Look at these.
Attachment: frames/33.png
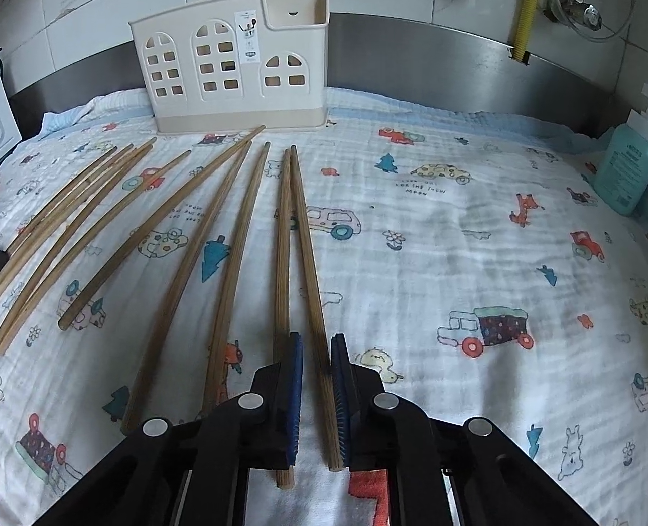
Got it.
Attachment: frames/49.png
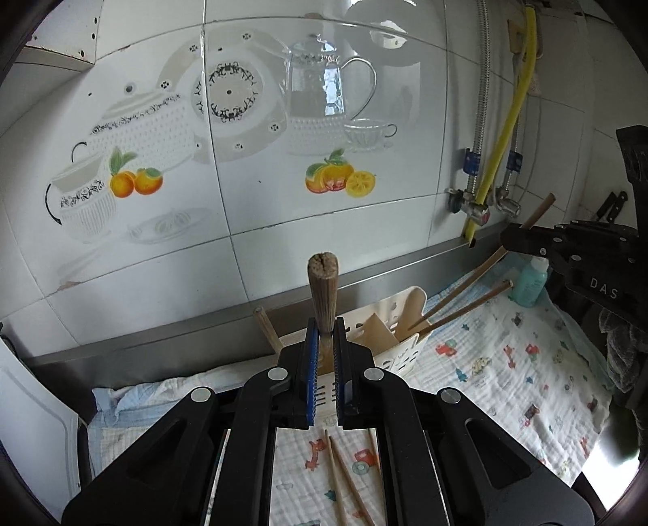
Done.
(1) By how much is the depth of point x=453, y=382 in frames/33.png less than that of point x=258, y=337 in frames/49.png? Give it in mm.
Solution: 226
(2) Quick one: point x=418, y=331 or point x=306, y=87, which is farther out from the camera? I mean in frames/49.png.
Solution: point x=418, y=331
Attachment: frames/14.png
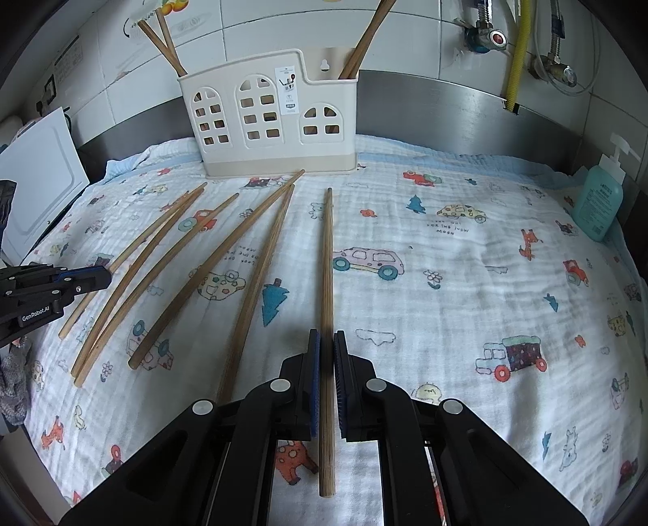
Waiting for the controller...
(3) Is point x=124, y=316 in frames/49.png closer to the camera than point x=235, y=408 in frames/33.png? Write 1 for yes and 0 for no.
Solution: 0
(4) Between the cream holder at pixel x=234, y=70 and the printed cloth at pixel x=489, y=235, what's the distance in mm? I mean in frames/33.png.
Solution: 251
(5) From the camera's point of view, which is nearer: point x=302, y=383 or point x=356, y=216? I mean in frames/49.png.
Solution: point x=302, y=383
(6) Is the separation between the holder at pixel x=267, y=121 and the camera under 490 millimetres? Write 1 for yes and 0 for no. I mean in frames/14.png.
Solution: 1
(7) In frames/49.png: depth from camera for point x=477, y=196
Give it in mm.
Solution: 429
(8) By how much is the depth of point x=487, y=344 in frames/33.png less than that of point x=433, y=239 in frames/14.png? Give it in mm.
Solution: 47
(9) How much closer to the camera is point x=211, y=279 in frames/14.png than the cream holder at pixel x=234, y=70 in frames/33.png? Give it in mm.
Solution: 67
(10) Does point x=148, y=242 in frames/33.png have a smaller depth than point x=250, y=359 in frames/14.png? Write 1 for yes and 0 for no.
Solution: 0
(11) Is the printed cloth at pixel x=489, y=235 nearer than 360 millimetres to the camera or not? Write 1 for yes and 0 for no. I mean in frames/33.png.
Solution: 1
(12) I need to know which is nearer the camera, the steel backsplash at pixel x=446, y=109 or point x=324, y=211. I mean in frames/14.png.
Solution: point x=324, y=211
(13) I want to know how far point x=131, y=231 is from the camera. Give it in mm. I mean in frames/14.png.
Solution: 218
